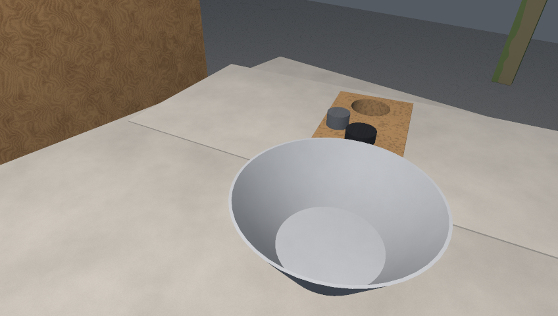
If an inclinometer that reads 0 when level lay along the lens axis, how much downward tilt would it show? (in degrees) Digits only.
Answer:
35
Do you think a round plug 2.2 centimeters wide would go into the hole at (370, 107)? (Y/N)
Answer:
Y
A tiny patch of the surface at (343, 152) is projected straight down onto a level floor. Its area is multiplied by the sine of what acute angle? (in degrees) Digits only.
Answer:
30
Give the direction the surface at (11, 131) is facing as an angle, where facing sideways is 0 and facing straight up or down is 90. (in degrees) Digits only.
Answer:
0
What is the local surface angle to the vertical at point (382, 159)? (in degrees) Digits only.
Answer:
30
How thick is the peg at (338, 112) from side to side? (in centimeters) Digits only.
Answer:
2.5
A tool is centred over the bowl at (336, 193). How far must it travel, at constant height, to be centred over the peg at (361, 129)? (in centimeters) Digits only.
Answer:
13.4
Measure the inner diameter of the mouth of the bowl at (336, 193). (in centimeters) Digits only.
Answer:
14.7
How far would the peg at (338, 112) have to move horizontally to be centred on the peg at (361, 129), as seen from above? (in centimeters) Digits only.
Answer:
3.7
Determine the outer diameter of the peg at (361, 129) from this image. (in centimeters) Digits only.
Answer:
3.2
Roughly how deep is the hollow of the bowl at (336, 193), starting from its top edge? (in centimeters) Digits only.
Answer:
5.2
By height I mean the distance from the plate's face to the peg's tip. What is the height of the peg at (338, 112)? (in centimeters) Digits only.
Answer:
1.6
